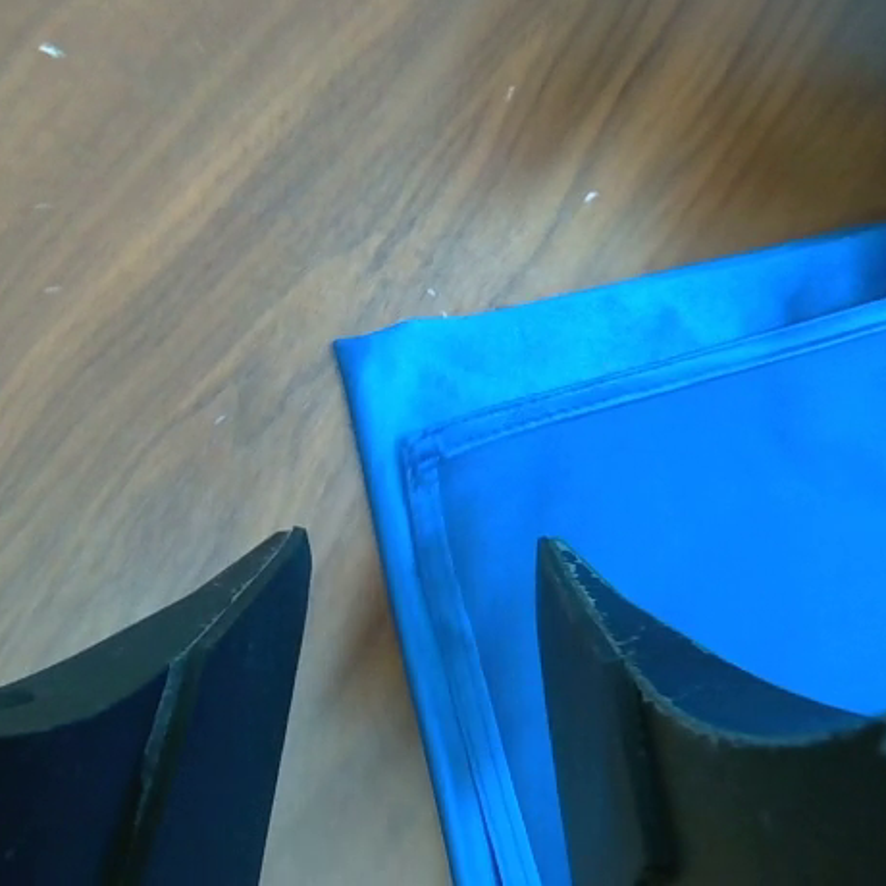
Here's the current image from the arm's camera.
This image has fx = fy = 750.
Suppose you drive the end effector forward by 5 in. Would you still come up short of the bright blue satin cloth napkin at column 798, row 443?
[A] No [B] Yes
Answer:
A
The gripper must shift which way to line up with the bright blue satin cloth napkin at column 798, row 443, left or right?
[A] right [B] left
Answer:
A
